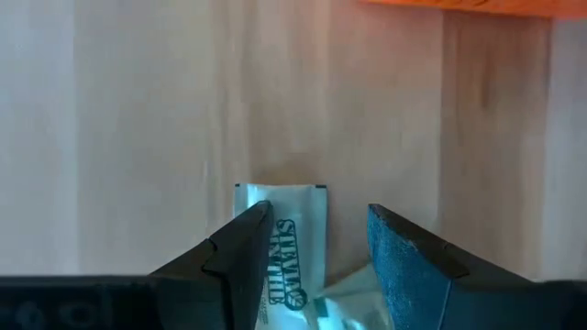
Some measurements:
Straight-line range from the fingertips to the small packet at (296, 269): 2 centimeters.
